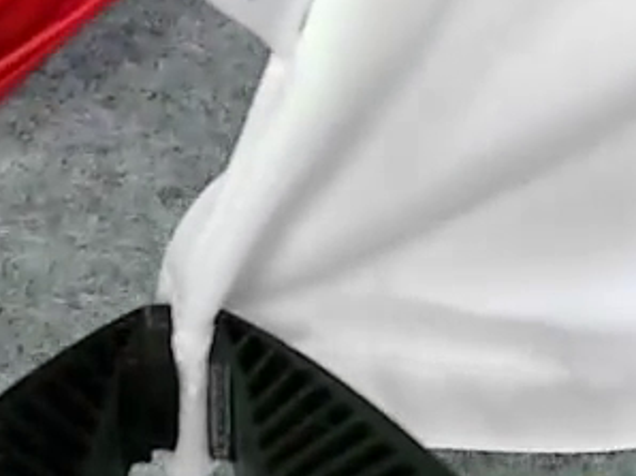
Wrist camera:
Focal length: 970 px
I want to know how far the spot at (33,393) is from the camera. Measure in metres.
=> Around 0.107 metres.
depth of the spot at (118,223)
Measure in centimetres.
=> The camera is 18.5 centimetres from the spot at (118,223).
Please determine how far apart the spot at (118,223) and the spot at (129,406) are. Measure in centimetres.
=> 7.3 centimetres
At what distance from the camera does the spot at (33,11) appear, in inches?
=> It's about 6.4 inches away.
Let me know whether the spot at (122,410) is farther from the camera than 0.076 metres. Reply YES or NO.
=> YES.
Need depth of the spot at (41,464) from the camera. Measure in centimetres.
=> Its depth is about 9.8 centimetres.
